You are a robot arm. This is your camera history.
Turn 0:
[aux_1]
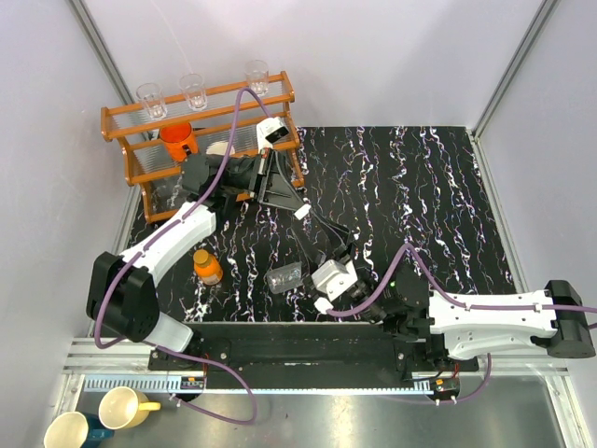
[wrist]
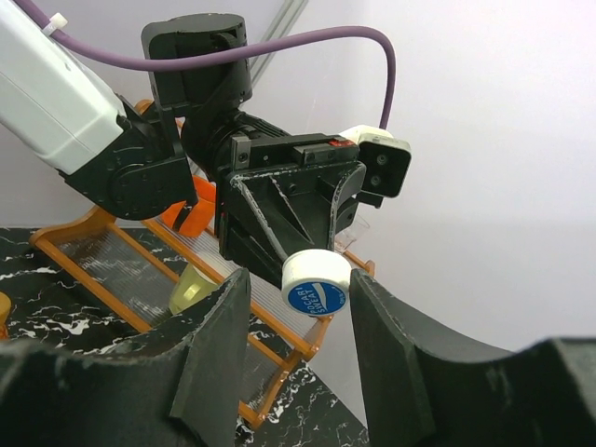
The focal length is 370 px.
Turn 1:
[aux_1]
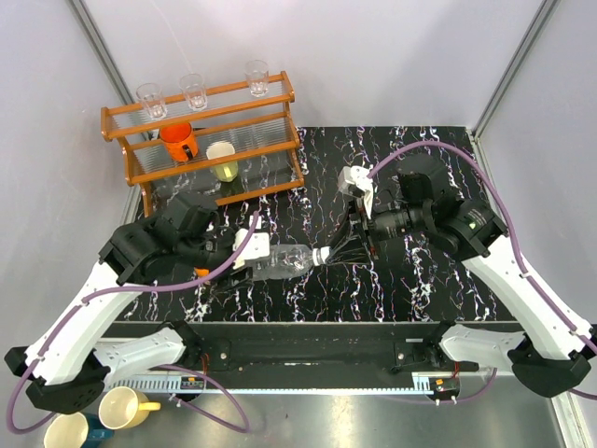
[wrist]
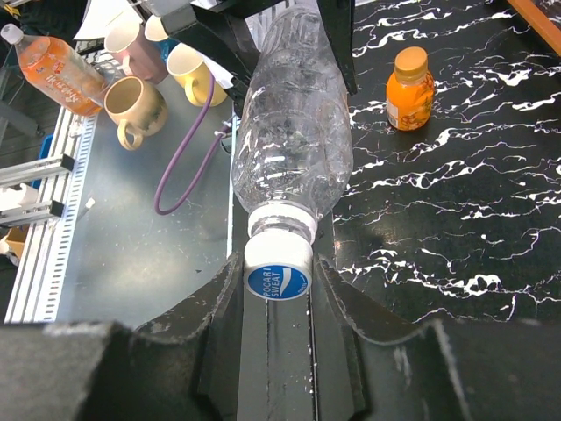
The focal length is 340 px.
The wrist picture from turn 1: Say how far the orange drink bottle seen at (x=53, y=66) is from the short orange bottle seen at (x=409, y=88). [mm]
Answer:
About 651 mm
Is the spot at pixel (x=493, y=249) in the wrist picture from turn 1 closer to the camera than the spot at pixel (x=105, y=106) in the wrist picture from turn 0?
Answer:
Nope
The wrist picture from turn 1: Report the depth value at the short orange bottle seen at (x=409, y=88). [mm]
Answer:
About 456 mm
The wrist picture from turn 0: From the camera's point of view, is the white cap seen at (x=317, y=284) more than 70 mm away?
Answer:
Yep
